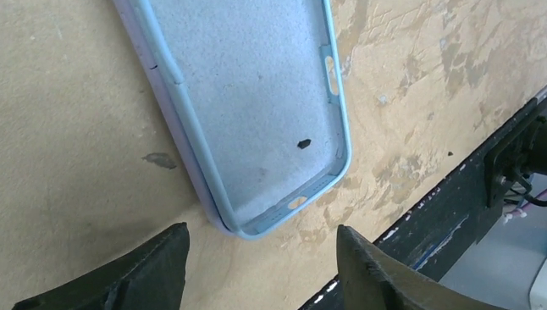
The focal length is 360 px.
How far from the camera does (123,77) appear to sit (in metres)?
0.134

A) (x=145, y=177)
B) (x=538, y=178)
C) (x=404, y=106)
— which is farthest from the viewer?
(x=538, y=178)

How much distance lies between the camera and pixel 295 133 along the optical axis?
17.2cm

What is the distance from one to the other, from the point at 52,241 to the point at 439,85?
0.267 meters

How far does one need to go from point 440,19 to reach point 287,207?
0.590 feet

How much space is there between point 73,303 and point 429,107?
0.268m

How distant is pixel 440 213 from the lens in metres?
0.330

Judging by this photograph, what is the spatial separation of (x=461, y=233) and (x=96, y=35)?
0.371m

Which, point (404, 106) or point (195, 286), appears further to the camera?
point (404, 106)

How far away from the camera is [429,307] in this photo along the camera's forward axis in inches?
2.64

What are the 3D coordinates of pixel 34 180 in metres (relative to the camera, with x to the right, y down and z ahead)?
(-0.081, 0.009, 0.124)

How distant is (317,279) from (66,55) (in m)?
0.194

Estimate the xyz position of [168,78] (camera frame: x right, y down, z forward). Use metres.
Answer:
(-0.035, -0.025, 0.122)

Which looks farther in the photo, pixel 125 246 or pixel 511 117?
pixel 511 117

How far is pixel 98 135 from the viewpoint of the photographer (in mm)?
133

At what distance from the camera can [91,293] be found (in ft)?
0.260

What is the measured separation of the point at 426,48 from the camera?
0.252m

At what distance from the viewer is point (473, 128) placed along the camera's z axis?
336 mm

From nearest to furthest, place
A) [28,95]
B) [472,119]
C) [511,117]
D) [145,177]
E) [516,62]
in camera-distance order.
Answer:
[28,95], [145,177], [472,119], [516,62], [511,117]

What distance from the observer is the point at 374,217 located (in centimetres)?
26.7

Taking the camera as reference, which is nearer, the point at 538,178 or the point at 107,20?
the point at 107,20

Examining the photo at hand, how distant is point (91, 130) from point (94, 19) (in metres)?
0.037

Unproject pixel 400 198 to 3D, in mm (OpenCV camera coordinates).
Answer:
(101, 35, 284)
